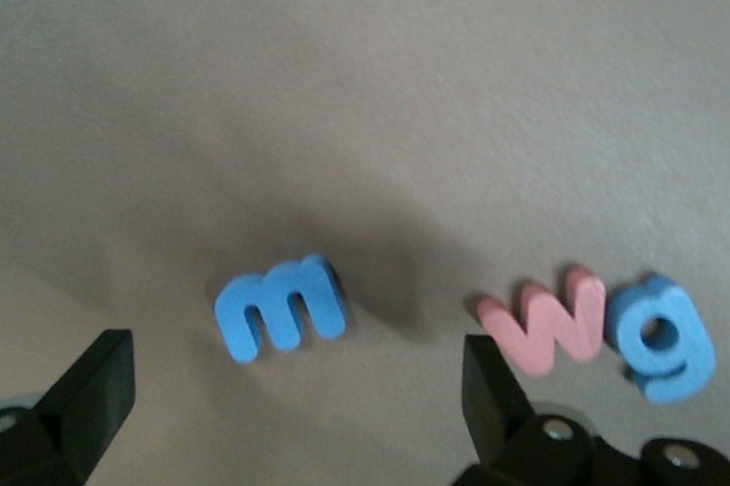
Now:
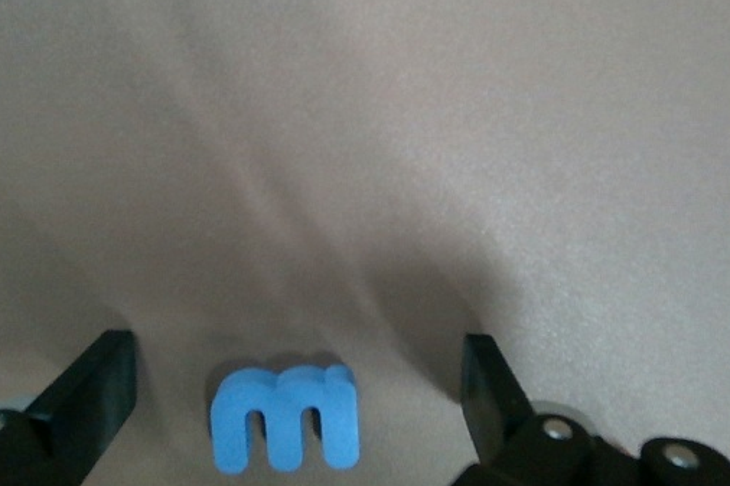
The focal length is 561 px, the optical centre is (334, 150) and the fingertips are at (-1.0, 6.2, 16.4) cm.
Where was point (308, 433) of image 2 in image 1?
[298, 312]
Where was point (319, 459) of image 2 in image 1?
[313, 332]
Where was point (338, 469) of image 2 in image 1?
[331, 339]
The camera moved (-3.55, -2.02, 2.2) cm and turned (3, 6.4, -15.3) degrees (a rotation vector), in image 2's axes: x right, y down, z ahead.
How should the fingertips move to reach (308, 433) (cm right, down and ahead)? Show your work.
Same point in image 1: (298, 312)
Lens distortion: small
With the camera's turn undone = (298, 312) rotated by (-3, -6.4, 15.3) degrees = (187, 323)
Parallax in x = 187 - 308 = -121 px
Pixels from centre = 187 - 334 = -147 px
Depth = (focal length * move right - pixels from centre * move ahead) / parallax = (561 * (-3.55) - (-147) * 2.2) / (-121) = (-1991.55 - (-323.4)) / (-121) = -1668.15 / (-121) = 13.8 cm
Right of the camera = (x - centre x) * depth / focal length = (308 - 334) * 13.8 / 561 = -0.6 cm
Down from the camera = (y - centre y) * depth / focal length = (433 - 150) * 13.8 / 561 = 7.0 cm
Offset = (right, down, depth) - fingertips = (-0.6, 7.0, 13.8) - (-1.0, 6.2, 16.4) = (0.4, 0.8, -2.6) cm
Would closing now pinch that exact spot? maybe
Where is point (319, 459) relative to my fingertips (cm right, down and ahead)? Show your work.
Same point in image 1: (313, 332)
Lens distortion: small
With the camera's turn undone = (313, 332) rotated by (-3, -6.4, 15.3) degrees = (196, 347)
Parallax in x = 196 - 319 = -123 px
Pixels from centre = 196 - 334 = -138 px
Depth = (focal length * move right - pixels from centre * move ahead) / parallax = (561 * (-3.55) - (-138) * 2.2) / (-123) = (-1991.55 - (-303.6)) / (-123) = -1687.95 / (-123) = 13.7 cm
Right of the camera = (x - centre x) * depth / focal length = (319 - 334) * 13.7 / 561 = -0.4 cm
Down from the camera = (y - centre y) * depth / focal length = (459 - 150) * 13.7 / 561 = 7.5 cm
Offset = (right, down, depth) - fingertips = (-0.4, 7.5, 13.7) - (-1.0, 6.2, 16.4) = (0.6, 1.3, -2.7) cm
Would closing now pinch that exact spot? maybe
